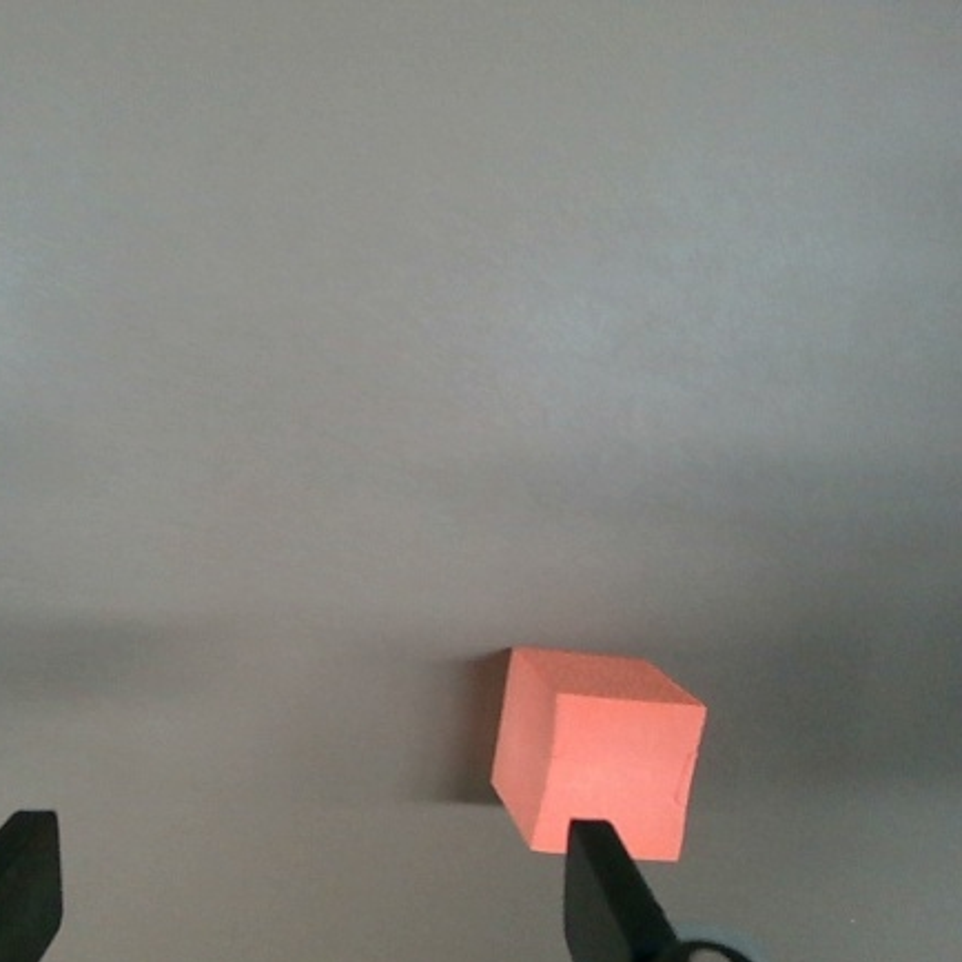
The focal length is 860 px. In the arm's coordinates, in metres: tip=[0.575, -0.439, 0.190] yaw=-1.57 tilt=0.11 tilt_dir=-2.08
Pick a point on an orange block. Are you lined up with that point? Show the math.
Orange block: at (599, 732)
Going straight down, the gripper lands at: (298, 628)
Error right in the picture: about 0.106 m
Error up in the picture: about -0.029 m
Picture right, in the arm's axes = (cos(yaw), sin(yaw)) = (cos(-1.57), sin(-1.57)) = (0.001, -1.000)
Picture up, in the arm's axes = (-sin(yaw), cos(yaw)) = (1.000, 0.001)
Move = error right * picture right + error up * picture up = 0.106 * (0.001, -1.000) + (-0.029) * (1.000, 0.001) = (-0.029, -0.106) m
Goal = tip + move = (0.575, -0.439) + (-0.029, -0.106) = (0.546, -0.545) m
Length of the move = sqrt((-0.029)^2 + (-0.106)^2) = 0.110 m
Lined up (within 0.02 m)? 0.110 >= 0.02, so no
